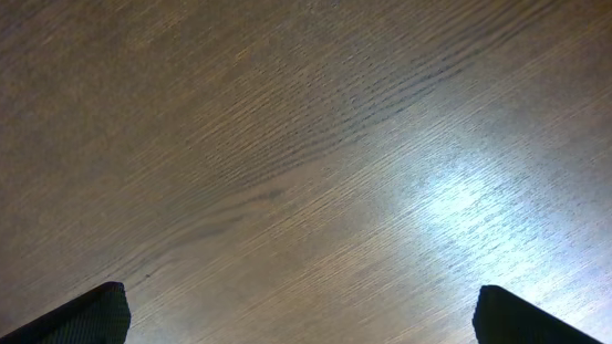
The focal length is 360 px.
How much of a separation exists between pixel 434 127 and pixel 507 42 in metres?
0.077

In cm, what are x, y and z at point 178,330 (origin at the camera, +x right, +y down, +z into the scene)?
(-10.7, 13.4, 30.0)

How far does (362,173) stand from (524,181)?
0.449 ft

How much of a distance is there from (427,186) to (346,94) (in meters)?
0.099

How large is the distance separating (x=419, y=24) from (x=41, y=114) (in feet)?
0.851

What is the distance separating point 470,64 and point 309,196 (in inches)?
5.93

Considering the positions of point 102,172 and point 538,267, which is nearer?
point 102,172

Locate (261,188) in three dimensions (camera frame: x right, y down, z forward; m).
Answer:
(-0.033, 0.012, 0.268)

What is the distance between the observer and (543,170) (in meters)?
0.292

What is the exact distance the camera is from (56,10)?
0.214 m

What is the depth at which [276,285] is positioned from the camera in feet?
0.977

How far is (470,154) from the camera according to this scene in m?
0.279

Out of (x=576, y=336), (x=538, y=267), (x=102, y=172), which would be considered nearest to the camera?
(x=576, y=336)

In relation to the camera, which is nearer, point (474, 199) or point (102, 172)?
point (102, 172)

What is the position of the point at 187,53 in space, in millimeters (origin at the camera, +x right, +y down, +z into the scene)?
(-77, -77, 232)

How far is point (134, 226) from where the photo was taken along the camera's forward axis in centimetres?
26.5

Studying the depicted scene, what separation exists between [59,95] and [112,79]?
0.036 m

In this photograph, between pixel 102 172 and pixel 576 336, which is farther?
pixel 102 172

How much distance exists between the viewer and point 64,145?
24.0cm

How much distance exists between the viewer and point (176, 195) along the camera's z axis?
0.262 m

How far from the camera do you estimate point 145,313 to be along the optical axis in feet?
0.954

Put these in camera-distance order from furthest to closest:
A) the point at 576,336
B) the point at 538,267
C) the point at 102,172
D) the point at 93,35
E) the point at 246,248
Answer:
the point at 538,267
the point at 246,248
the point at 102,172
the point at 93,35
the point at 576,336

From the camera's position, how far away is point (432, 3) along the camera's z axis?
0.786 ft
